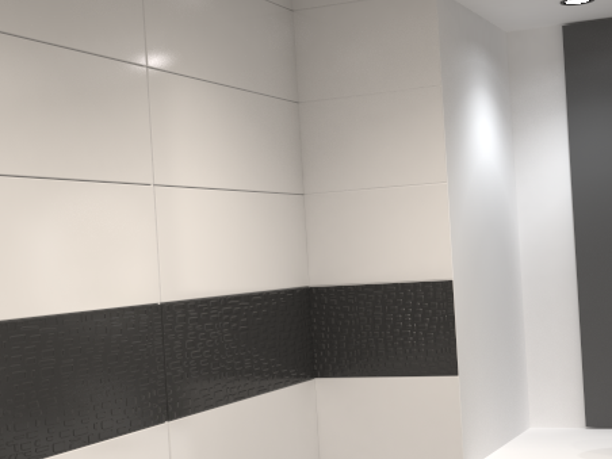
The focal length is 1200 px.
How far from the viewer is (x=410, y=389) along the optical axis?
3.52 metres

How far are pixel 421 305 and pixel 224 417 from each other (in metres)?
0.74

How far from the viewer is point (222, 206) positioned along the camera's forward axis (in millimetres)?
3152

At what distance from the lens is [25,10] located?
7.91 feet

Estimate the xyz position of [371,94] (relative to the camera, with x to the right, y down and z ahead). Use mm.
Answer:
(194, -400, 3572)

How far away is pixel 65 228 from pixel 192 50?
2.48ft

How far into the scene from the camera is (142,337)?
8.99 feet

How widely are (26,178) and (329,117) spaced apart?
4.63 ft

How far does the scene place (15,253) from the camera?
2.33m

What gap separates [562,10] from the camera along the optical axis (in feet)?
12.9

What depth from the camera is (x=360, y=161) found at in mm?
3581

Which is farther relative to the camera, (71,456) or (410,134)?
(410,134)

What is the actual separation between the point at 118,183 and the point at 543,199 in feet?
6.45

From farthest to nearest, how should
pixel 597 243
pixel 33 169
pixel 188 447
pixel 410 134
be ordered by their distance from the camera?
1. pixel 597 243
2. pixel 410 134
3. pixel 188 447
4. pixel 33 169

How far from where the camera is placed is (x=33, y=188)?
2.39m

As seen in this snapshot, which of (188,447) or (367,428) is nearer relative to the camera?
(188,447)

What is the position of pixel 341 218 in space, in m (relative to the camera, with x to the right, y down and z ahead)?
(0.11, -0.03, 3.61)

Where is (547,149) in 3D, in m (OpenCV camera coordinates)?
(0.84, -0.28, 4.21)

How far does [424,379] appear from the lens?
3503 millimetres

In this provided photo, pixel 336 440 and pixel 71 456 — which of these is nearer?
pixel 71 456

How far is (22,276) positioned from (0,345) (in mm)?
151

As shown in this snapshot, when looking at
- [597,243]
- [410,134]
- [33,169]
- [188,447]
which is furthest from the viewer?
[597,243]

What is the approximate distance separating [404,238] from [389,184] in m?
0.17
